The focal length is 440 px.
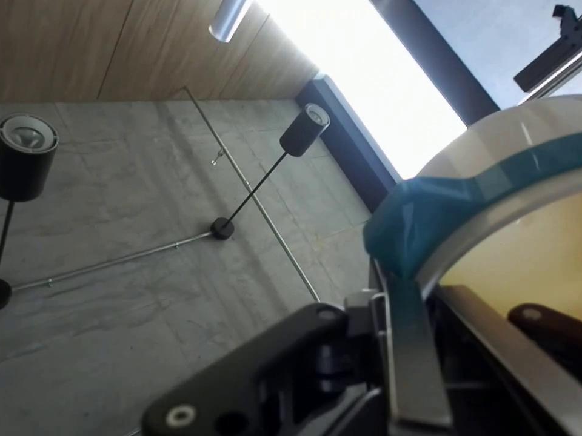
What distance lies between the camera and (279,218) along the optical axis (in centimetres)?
395.9

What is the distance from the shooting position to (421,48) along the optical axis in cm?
382.8

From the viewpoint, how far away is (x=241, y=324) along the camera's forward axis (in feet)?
10.707

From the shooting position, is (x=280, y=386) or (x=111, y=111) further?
(x=111, y=111)

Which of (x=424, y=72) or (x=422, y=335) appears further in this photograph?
(x=424, y=72)

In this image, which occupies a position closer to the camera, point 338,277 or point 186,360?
point 186,360

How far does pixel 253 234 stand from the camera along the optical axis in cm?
370.6

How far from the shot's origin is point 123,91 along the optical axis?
3401 mm

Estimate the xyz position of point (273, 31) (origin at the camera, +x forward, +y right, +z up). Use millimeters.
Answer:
(3638, -136, 1520)

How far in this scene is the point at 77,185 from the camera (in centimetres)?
303.6

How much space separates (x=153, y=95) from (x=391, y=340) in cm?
383.9

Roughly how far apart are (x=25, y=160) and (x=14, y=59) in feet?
5.505

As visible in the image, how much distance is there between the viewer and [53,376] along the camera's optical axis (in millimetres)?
2465

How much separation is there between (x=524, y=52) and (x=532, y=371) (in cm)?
379.0

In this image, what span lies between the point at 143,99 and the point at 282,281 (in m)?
1.829

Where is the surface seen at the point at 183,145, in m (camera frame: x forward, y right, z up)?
(3.710, -0.872, 0.594)

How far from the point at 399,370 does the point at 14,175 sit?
1629mm

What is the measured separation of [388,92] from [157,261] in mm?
2584

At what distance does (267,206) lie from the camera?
394.9 centimetres

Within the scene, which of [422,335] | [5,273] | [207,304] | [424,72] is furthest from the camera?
[424,72]

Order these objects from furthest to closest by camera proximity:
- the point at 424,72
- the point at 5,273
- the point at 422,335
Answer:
the point at 424,72 > the point at 5,273 > the point at 422,335

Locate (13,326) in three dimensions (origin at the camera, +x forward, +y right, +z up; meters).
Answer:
(2.470, -1.481, -0.583)

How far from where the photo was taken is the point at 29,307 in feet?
8.385
